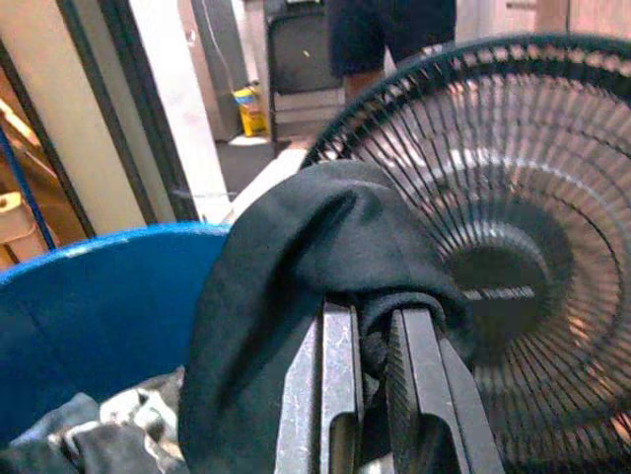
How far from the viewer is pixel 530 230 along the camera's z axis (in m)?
0.27

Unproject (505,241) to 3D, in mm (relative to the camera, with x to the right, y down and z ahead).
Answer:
(131, 4, 279)

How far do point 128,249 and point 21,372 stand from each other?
0.14m

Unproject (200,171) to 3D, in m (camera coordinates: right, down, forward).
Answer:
(-0.353, -0.196, 1.214)

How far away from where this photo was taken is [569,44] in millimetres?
236

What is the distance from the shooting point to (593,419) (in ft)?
0.95

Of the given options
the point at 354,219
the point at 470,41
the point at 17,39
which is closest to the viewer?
the point at 354,219

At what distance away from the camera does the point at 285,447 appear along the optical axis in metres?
0.06

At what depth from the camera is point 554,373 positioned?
11.65 inches

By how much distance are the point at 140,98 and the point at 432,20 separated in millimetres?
754

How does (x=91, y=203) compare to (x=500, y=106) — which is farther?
(x=91, y=203)

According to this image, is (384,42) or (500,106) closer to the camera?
(500,106)

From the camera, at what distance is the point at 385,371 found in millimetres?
91

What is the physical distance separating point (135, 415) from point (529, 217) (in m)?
0.32

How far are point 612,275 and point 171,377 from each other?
0.34 m

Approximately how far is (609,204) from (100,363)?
17.18 inches

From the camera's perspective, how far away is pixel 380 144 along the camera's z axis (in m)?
0.29

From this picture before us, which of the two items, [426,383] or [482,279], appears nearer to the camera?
[426,383]

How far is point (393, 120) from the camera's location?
0.28 m

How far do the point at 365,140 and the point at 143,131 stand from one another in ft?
2.97

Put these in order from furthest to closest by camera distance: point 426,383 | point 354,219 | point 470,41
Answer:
point 470,41 → point 354,219 → point 426,383

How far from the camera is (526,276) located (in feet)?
0.92

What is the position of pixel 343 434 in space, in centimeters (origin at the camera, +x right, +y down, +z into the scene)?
(0.5, 3.4, 6.9)
